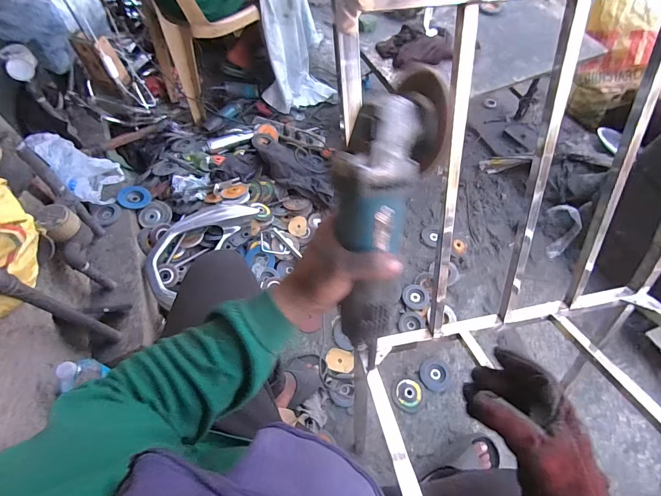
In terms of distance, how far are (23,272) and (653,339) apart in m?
1.63

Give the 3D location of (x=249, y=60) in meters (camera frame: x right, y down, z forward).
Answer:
(-0.401, -0.926, 1.677)

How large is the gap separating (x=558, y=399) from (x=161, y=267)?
1.05 meters

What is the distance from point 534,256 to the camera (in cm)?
126.0

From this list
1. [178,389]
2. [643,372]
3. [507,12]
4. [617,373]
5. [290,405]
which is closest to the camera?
[178,389]

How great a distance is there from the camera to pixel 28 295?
0.63 meters

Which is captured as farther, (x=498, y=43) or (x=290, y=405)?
(x=498, y=43)

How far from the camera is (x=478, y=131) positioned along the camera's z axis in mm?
1534

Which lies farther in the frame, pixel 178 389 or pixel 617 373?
pixel 617 373

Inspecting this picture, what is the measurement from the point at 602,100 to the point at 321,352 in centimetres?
154.7

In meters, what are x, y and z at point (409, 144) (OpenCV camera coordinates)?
(0.066, -0.087, 0.286)

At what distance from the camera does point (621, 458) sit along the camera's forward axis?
94.1cm

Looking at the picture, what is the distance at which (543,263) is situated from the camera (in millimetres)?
1241

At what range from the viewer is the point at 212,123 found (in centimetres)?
150.1

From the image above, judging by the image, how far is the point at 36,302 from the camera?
0.65m

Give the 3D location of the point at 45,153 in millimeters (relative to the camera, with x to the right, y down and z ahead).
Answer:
(-878, -290, 1045)

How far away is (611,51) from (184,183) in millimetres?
1745

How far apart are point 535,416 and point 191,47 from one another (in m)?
1.51

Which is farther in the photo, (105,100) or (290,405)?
(105,100)

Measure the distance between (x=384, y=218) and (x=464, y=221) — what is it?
1134mm

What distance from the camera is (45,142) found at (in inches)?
42.06

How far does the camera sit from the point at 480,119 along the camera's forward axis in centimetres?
159.2

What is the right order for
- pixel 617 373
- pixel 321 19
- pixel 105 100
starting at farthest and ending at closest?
pixel 321 19
pixel 105 100
pixel 617 373
